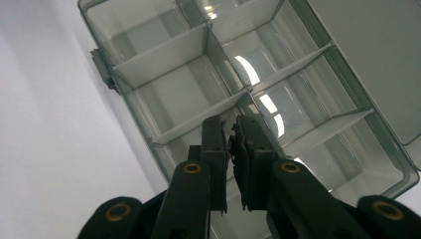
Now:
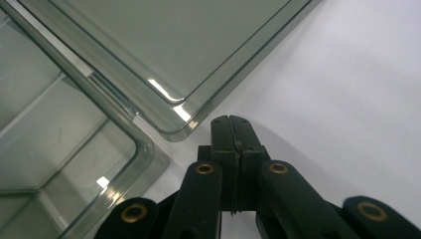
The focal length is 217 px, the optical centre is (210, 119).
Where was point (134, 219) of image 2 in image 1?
on the gripper
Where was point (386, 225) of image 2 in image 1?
on the gripper
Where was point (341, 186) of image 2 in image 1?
out of view
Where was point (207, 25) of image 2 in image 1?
[405, 79]
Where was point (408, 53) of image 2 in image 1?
out of view
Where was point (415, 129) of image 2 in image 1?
out of view
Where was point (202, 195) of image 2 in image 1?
on the gripper
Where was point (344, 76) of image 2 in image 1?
out of view
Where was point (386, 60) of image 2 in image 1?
out of view
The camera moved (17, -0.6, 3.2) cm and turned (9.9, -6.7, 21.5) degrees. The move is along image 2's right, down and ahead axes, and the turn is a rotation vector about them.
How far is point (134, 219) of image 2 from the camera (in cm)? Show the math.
Match in image 1: it moves with the camera, so can't triangulate
Depth by eye ≈ 5.2 cm
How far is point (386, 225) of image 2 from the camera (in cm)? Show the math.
Match in image 1: it moves with the camera, so can't triangulate
Depth by eye ≈ 4.9 cm
